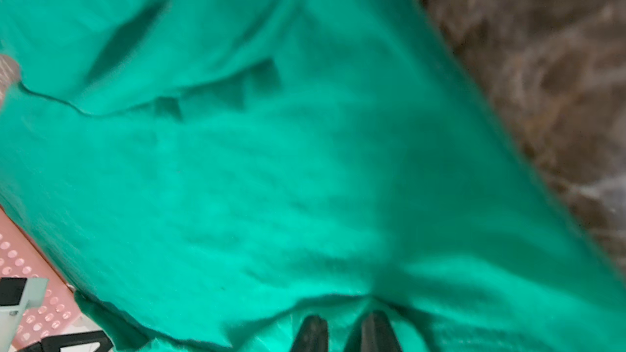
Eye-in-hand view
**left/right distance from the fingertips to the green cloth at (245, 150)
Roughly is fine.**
Approximately 3 cm left.

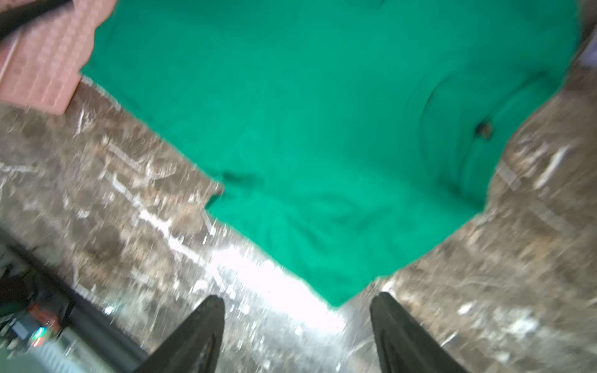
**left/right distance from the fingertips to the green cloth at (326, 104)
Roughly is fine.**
Approximately 3 cm right.

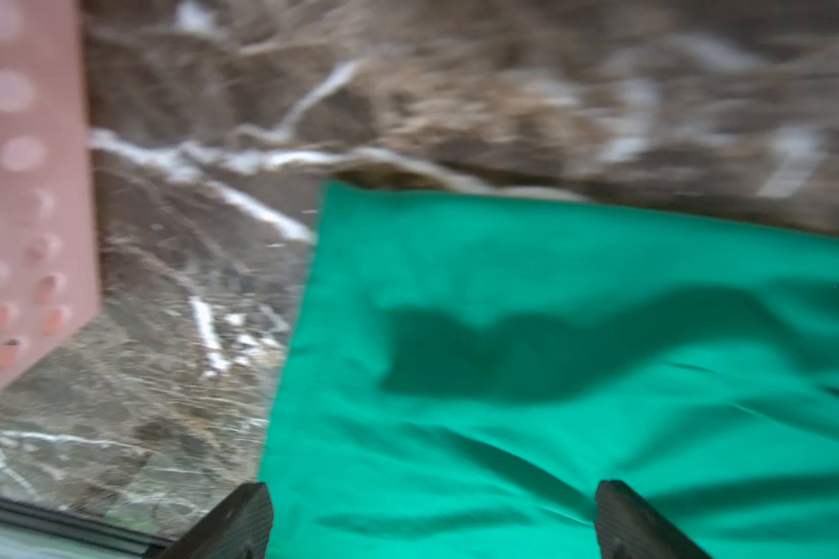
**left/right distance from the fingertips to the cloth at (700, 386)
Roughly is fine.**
Approximately 10 cm right.

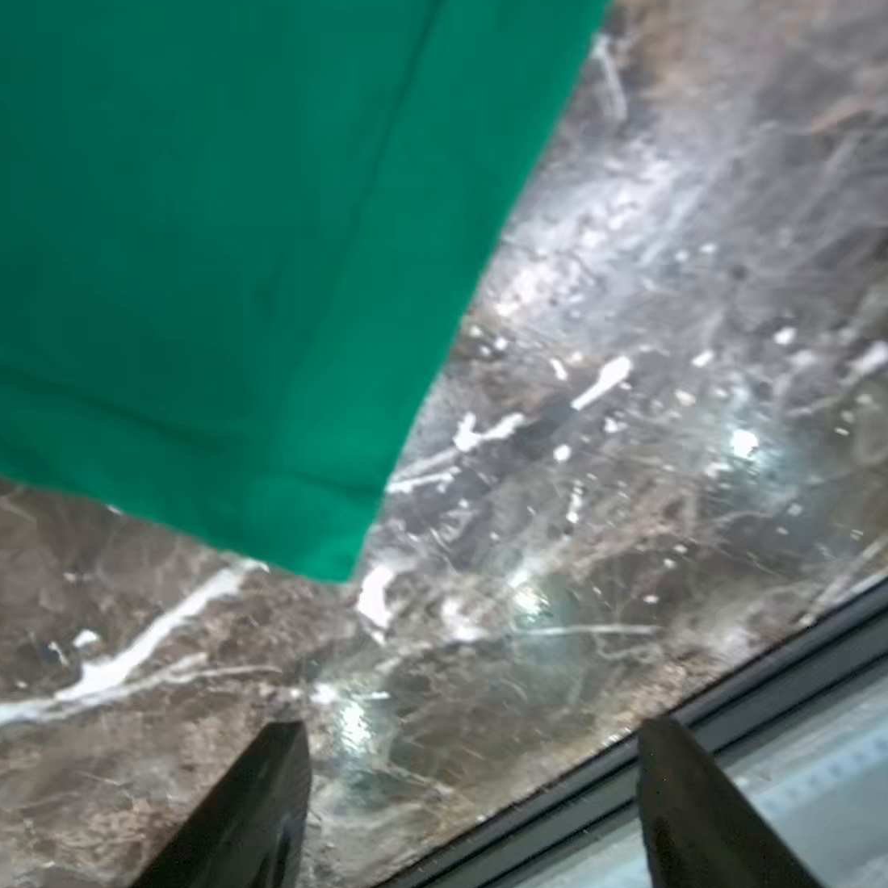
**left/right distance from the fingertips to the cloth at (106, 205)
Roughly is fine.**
Approximately 5 cm left.

